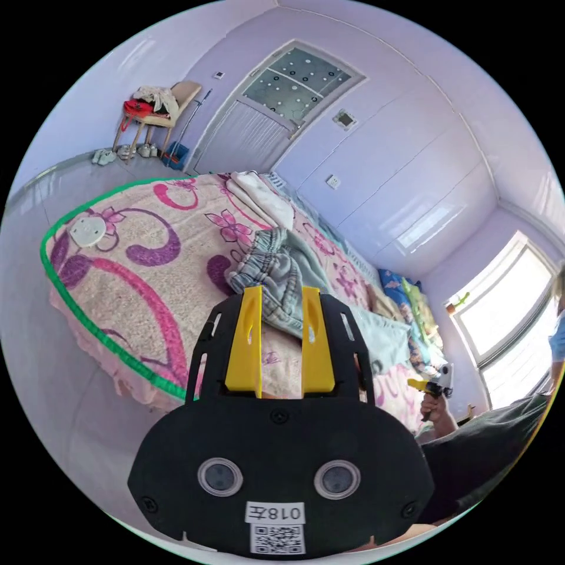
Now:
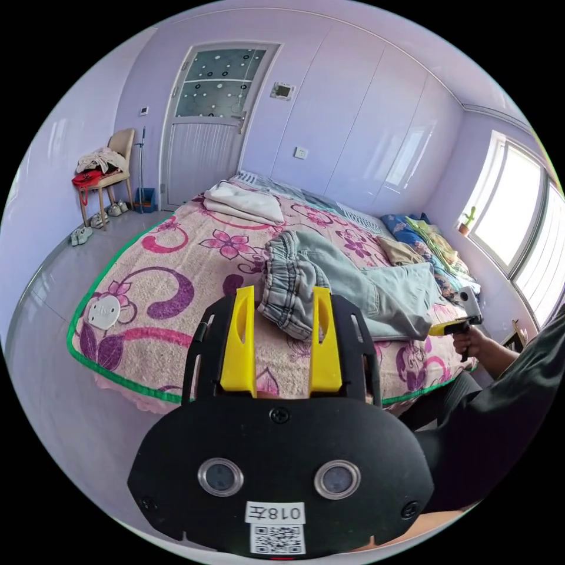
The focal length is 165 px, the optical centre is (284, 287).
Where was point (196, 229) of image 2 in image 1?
[209, 200]
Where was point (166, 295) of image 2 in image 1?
[152, 243]
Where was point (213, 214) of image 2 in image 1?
[231, 196]
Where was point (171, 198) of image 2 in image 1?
[199, 166]
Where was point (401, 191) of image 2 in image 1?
[407, 254]
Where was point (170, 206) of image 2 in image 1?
[195, 172]
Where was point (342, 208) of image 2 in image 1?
[347, 246]
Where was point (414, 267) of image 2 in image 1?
[393, 324]
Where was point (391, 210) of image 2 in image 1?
[391, 267]
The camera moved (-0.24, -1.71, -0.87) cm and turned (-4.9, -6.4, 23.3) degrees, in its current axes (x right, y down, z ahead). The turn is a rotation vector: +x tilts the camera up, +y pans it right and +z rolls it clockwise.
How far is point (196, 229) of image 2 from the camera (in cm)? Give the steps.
Match in image 1: (209, 200)
Lens distortion: too large to triangulate
Depth ≈ 41.8 cm
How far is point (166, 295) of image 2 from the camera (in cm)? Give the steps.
Match in image 1: (152, 243)
Lens distortion: too large to triangulate
Depth ≈ 24.7 cm
